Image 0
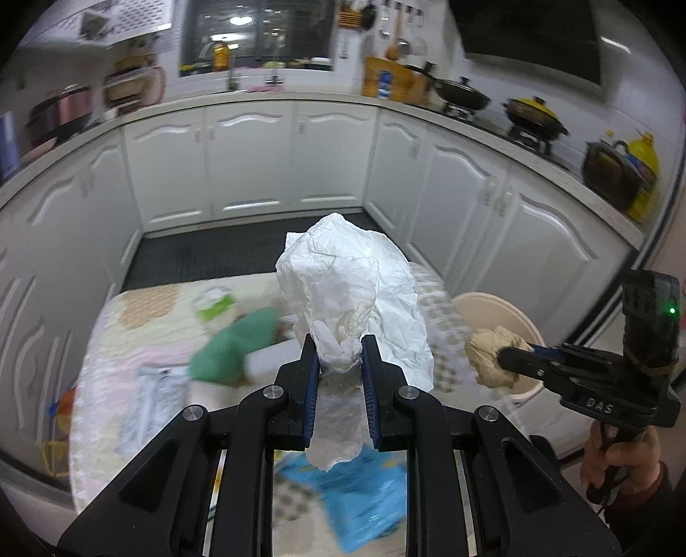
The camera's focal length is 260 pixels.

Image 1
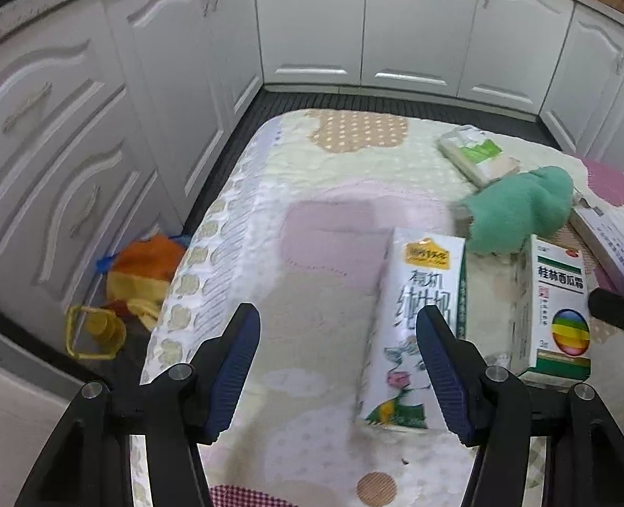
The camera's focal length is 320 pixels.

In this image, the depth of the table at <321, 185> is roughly 27.0 cm.
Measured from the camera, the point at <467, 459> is 13.9 cm away.
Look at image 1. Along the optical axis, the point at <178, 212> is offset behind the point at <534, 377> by 66.1 cm.
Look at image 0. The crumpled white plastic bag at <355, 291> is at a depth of 12.0 cm.
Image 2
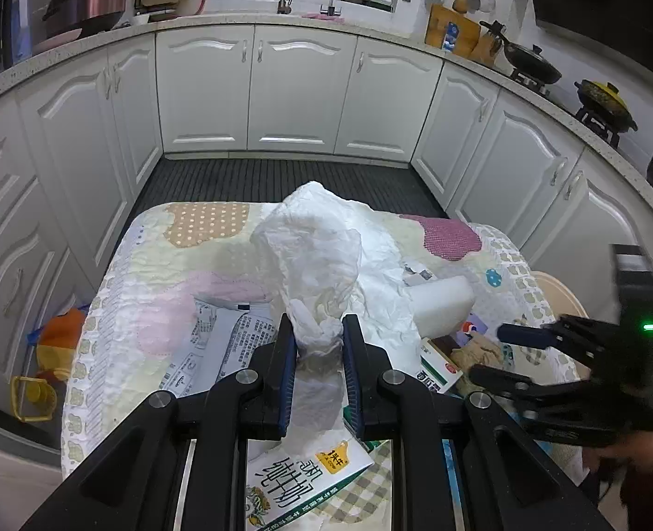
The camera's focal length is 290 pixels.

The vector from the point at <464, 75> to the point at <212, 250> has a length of 131.4 cm.
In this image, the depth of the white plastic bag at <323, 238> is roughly 12.9 cm.
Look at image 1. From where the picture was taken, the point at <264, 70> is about 130.1 cm away.
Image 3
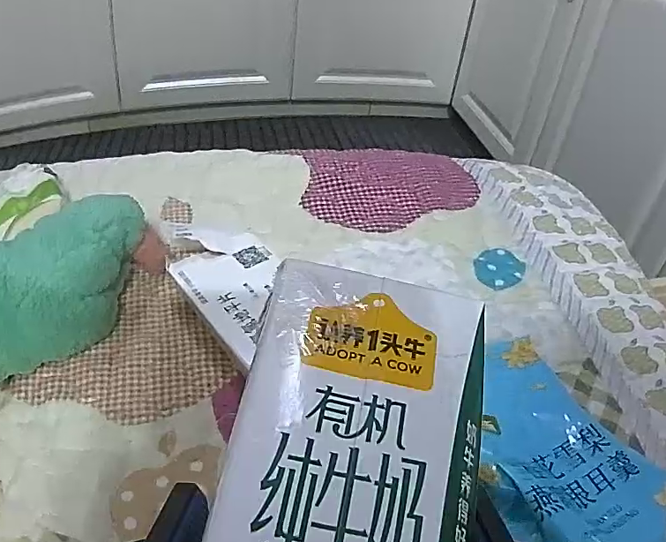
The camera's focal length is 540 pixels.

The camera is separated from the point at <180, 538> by 8.7 cm.
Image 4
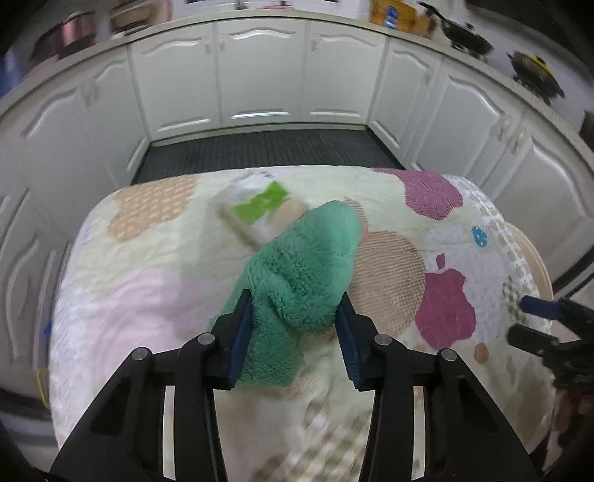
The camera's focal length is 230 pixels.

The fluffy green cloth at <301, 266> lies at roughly 11.5 cm from the camera.
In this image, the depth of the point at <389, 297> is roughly 16.9 cm.
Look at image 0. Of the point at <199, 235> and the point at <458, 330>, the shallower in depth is the point at <458, 330>.
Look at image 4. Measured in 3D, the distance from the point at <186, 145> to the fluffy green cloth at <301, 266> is 133.6 cm.
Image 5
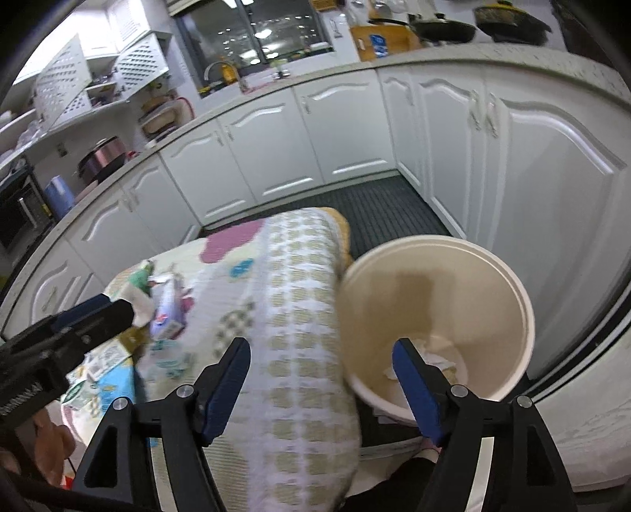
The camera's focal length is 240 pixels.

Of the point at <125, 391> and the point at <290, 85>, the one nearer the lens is the point at <125, 391>.
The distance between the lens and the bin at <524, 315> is 21.6 cm.
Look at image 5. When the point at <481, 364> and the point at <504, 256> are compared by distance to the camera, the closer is the point at <481, 364>.
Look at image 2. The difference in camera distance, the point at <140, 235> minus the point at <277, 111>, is -93.0 cm.
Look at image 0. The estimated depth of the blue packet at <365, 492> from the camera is 17.7 cm.
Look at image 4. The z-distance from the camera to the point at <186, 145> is 114.5 cm.
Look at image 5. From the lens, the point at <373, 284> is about 36.9 cm away.
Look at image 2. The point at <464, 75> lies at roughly 97.5 cm from the camera.
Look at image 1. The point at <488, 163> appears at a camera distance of 25.1 cm.
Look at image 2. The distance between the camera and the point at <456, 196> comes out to 119.2 cm.
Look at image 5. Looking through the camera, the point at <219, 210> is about 151.8 cm away.
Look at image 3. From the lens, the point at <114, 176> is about 31.1 cm away.
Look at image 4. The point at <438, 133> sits 77.7 cm from the camera.
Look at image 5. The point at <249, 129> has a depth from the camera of 114.6 cm.
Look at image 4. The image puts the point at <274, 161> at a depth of 109.3 cm.
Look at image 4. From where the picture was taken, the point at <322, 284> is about 11.0 cm away.
